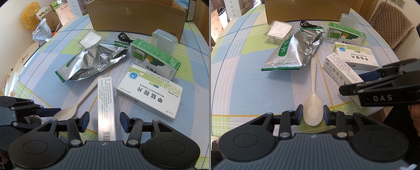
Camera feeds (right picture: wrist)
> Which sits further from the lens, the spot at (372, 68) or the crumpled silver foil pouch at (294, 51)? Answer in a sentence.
Looking at the crumpled silver foil pouch at (294, 51) and the spot at (372, 68), the one further back is the spot at (372, 68).
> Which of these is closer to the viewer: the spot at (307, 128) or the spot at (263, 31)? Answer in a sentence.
Of the spot at (263, 31) and the spot at (307, 128), the one nearer the lens is the spot at (307, 128).
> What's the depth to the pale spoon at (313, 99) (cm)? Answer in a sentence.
From where the picture was taken, the pale spoon at (313, 99) is about 16.9cm away.
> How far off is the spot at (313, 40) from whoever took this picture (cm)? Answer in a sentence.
Relative to the camera, the spot at (313, 40) sits at a depth of 24.3cm.
